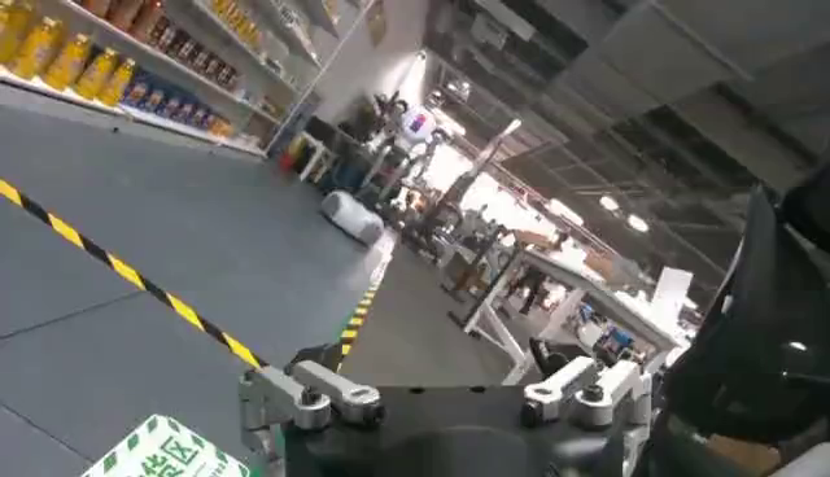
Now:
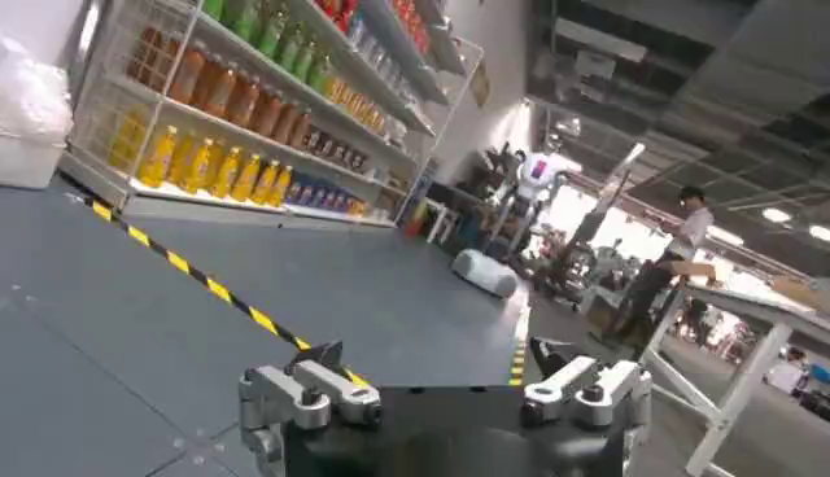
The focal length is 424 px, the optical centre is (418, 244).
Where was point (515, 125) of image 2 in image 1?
[409, 75]
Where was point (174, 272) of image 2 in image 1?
out of view
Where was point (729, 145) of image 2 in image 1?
[586, 137]
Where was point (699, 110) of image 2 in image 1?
[569, 99]
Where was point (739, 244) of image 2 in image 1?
[580, 224]
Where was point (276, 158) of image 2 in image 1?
[114, 47]
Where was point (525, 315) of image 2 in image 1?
[384, 264]
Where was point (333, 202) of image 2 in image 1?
[191, 116]
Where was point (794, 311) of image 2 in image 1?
[589, 279]
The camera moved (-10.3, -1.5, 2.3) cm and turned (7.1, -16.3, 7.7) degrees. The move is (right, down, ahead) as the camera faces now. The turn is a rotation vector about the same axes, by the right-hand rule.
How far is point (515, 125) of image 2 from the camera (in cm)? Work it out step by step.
Match in image 1: (409, 75)
Lens distortion: small
Without the rotation = (409, 75) rotated by (-7.1, 16.3, -7.7) degrees = (511, 124)
Parallax in x = 511 - 515 = -4 px, too small to triangulate
Estimated depth ~ 745.9 cm
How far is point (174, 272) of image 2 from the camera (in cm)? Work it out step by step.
Match in image 1: out of view, so can't triangulate
Estimated depth ~ 126.0 cm
